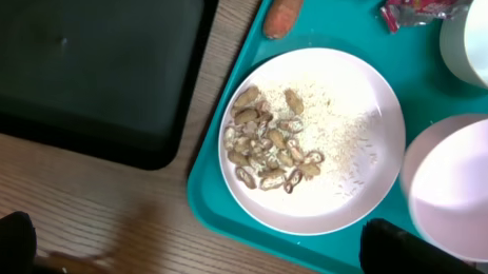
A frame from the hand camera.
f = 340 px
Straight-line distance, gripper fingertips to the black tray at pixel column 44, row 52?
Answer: 288 mm
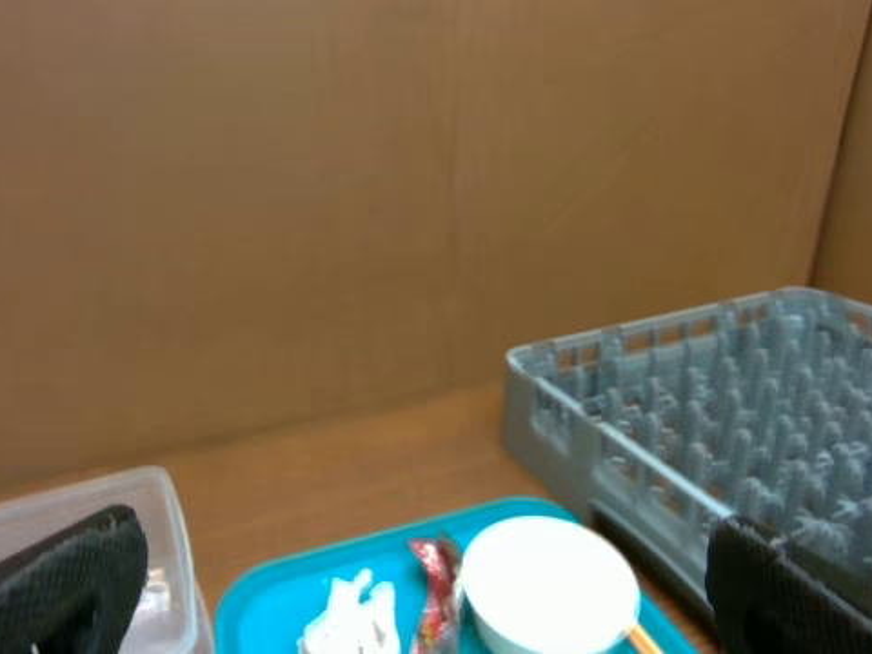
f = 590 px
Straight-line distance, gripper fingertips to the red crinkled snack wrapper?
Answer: 386 mm
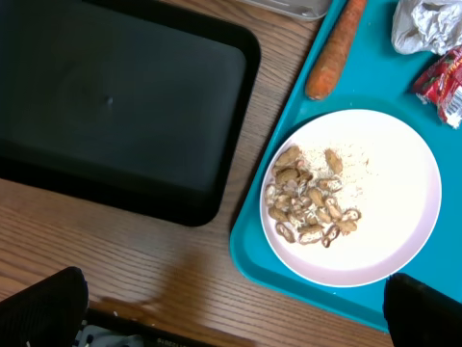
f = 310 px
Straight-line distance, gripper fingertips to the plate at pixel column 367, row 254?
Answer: 292 mm
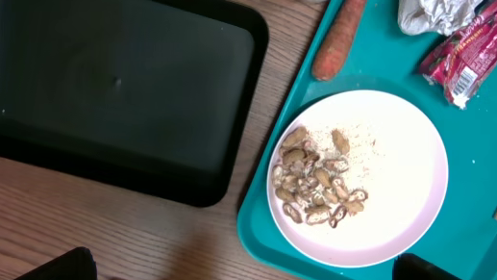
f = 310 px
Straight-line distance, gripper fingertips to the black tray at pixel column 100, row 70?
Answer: 279 mm
